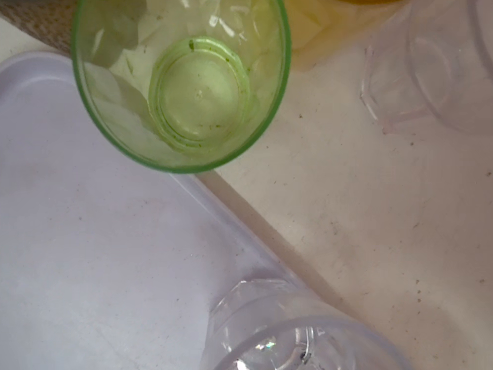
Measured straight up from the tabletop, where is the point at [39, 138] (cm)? about 0.0cm
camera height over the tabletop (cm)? about 19.5cm
